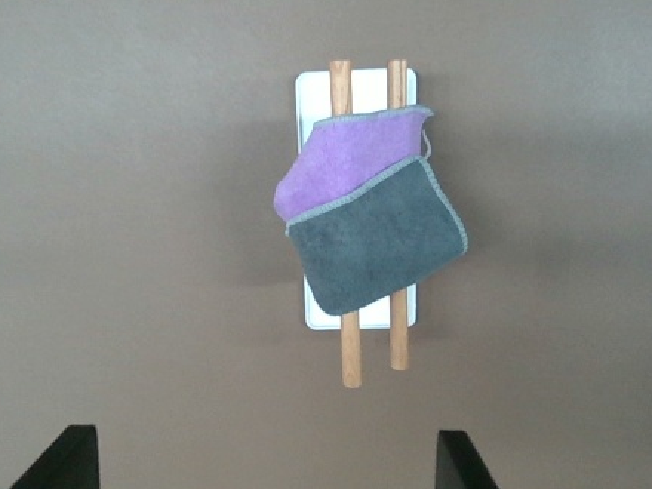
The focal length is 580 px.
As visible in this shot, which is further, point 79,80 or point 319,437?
point 319,437

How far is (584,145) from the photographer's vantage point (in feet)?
1.730

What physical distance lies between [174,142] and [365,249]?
22.8 cm

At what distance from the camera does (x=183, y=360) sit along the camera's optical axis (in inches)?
22.68

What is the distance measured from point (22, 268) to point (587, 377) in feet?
1.871

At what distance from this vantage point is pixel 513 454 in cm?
59.8

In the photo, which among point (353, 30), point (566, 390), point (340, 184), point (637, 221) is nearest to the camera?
point (340, 184)

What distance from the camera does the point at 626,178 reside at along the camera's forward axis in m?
0.534

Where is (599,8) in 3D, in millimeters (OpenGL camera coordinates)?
(235, 204, -501)

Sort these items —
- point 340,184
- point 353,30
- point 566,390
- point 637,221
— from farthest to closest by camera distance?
1. point 566,390
2. point 637,221
3. point 353,30
4. point 340,184

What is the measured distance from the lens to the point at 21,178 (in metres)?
0.534

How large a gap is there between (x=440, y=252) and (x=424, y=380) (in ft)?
0.655

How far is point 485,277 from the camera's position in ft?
1.823

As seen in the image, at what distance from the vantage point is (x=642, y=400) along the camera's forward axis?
1.914 feet

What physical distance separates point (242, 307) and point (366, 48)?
26.9 cm

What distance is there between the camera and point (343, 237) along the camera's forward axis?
0.406 m

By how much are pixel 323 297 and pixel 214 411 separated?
0.797 ft

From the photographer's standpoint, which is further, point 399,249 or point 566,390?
point 566,390

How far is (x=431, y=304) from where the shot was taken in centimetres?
56.2

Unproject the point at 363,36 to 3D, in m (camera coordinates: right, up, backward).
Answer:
(0.033, 0.183, -0.507)

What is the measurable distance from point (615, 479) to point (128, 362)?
519 millimetres

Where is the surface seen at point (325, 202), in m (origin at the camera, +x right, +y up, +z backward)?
(-0.001, 0.030, -0.408)

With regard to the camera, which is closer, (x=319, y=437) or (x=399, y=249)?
(x=399, y=249)
